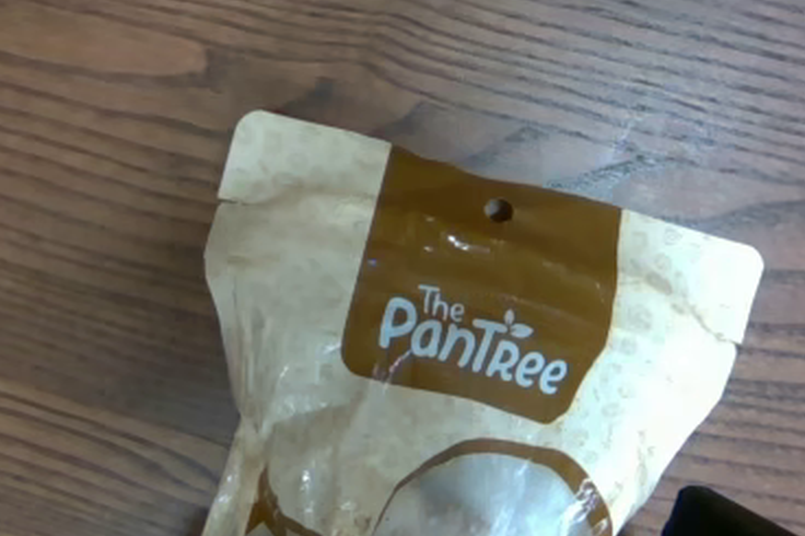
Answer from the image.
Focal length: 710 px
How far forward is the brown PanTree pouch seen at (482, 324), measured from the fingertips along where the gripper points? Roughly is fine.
About 0.09 m.
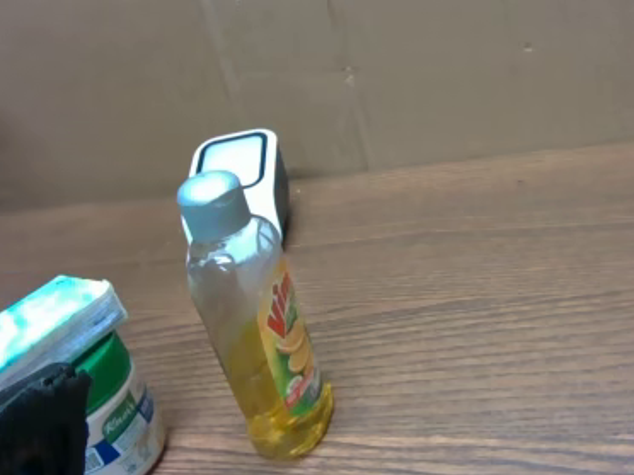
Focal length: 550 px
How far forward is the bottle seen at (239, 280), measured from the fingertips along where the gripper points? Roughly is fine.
About 0.15 m.
